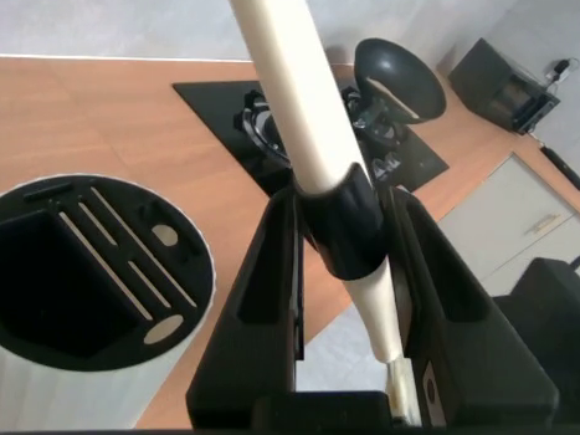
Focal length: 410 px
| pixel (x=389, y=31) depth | 43.5in. |
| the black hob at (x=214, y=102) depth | 31.9in. |
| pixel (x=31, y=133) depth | 21.1in. |
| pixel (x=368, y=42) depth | 34.5in. |
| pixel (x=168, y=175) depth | 24.4in. |
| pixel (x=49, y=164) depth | 20.4in. |
